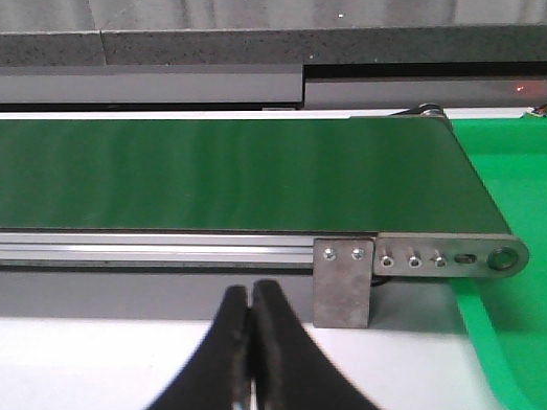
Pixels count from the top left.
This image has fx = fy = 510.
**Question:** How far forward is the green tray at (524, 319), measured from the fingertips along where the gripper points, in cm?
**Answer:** 17.1 cm.

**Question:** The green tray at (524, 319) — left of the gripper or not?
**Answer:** Nope.

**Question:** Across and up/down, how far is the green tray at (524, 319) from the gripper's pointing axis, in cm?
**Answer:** 16.4 cm to the right, 11.8 cm down.

